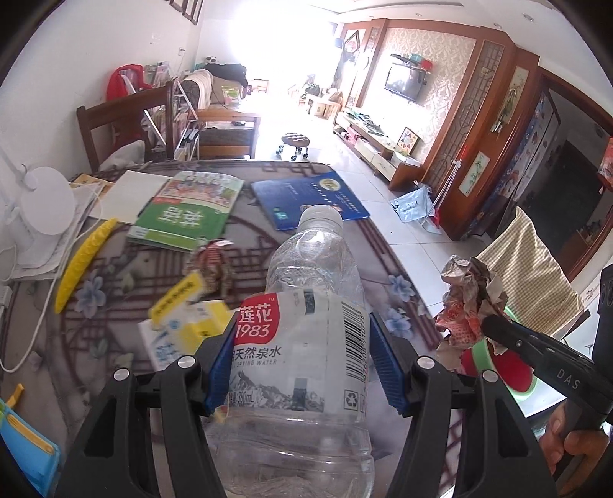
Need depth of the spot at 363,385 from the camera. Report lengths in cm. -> About 8 centimeters.
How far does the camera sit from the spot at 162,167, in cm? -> About 53 centimeters.
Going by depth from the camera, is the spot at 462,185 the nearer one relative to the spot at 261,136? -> Yes.
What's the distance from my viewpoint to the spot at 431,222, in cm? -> About 209 centimeters.
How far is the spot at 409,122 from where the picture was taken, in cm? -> About 246 centimeters.
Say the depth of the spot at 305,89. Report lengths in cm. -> About 383 centimeters.
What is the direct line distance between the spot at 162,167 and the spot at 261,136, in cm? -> About 253 centimeters.
